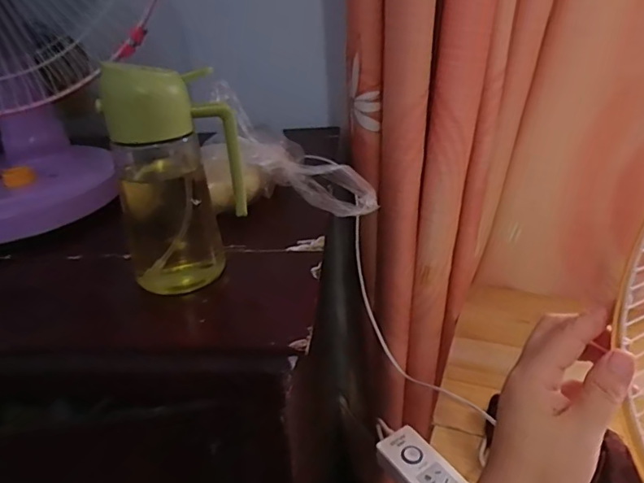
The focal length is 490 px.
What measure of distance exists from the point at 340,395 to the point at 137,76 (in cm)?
95.5

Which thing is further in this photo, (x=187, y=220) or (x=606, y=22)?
(x=606, y=22)

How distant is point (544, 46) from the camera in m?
0.710

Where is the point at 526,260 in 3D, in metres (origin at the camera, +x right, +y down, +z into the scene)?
(0.368, 0.034, 0.883)

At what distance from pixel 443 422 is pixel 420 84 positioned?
0.452m

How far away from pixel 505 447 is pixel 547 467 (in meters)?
0.024

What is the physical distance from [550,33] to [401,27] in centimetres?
24.8

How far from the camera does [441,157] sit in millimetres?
657

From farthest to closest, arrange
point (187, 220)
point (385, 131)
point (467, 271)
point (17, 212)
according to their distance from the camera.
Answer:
point (467, 271) > point (385, 131) > point (17, 212) > point (187, 220)

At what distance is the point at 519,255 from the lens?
0.881 metres

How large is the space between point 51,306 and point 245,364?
32.8 centimetres

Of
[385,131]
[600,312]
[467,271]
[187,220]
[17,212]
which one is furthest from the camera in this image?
[467,271]

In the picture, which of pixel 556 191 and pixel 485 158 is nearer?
pixel 485 158

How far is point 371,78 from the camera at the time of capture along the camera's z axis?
0.657 metres

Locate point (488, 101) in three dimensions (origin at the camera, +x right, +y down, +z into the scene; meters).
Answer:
(0.226, -0.191, 0.668)

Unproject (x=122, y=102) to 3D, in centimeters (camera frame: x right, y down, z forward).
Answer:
(-13.7, -9.6, 33.7)

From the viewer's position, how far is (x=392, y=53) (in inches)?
25.00

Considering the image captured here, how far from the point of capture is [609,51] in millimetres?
732

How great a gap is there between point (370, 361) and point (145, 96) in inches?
26.02

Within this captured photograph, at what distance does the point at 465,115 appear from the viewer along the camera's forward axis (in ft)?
2.117

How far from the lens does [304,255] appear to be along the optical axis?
1.551 ft

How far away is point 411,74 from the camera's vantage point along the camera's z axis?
0.625m

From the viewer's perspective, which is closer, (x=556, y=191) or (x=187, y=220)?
(x=187, y=220)
